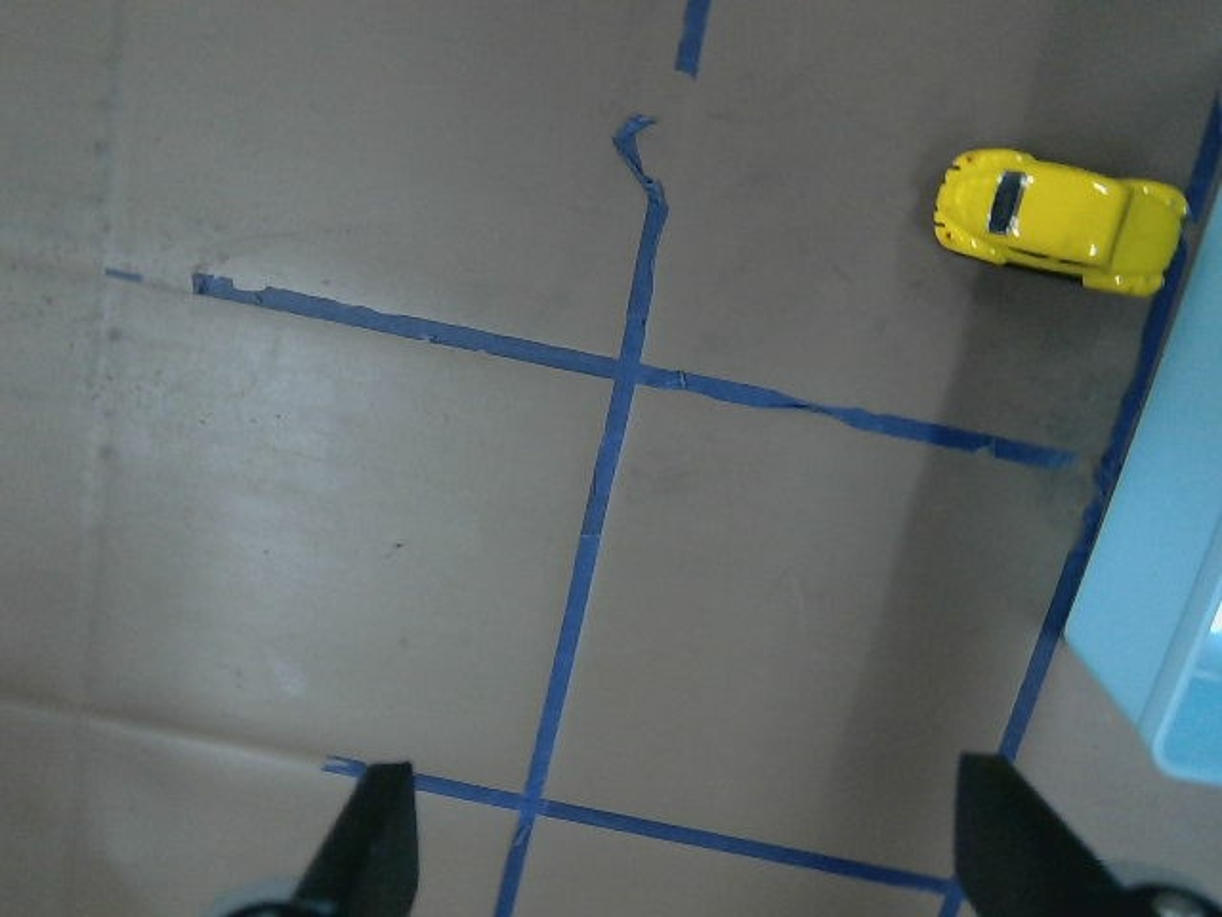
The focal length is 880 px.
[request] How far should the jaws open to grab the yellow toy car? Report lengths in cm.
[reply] 4.3
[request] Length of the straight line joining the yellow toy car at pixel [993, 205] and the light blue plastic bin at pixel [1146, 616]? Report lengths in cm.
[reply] 18.7
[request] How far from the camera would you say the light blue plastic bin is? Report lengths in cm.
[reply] 37.7
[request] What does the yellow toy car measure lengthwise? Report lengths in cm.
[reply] 10.4
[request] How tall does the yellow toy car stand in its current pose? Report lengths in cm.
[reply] 3.6
